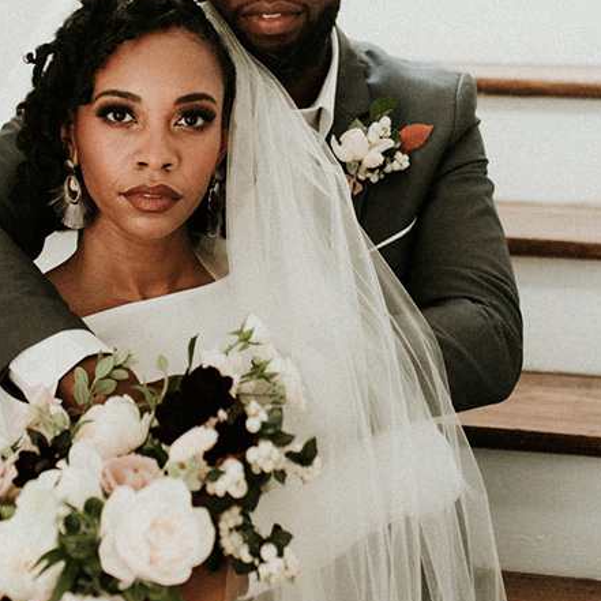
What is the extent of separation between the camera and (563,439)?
1966 millimetres

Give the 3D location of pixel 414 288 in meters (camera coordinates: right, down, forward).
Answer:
(0.17, -0.02, 1.91)

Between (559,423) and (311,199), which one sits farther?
(559,423)

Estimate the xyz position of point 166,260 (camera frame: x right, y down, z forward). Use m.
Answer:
(-0.17, -0.05, 1.68)

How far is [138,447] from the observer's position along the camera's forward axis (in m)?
1.17

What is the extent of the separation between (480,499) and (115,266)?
558 mm

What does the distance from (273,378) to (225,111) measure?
52cm

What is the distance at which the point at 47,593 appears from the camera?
1.03 m

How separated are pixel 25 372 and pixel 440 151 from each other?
2.60 ft

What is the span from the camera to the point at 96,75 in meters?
1.57

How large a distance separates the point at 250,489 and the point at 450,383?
54 centimetres

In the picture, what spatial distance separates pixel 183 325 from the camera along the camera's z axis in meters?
1.60

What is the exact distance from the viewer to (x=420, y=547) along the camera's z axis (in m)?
1.37

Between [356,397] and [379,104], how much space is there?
709 mm

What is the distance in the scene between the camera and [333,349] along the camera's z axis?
4.61 feet

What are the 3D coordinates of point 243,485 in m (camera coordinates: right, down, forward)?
(-0.05, 0.16, 1.12)

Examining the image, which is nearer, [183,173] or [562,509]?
[183,173]

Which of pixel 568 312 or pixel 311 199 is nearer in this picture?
pixel 311 199

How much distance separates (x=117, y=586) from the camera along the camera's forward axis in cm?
105

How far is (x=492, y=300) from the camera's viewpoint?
1.80 meters

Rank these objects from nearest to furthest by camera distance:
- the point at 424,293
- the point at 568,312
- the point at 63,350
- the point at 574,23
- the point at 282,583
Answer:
the point at 282,583 < the point at 63,350 < the point at 424,293 < the point at 568,312 < the point at 574,23

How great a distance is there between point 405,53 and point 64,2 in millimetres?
763

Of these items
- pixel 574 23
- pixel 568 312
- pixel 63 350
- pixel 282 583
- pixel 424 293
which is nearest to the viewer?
pixel 282 583
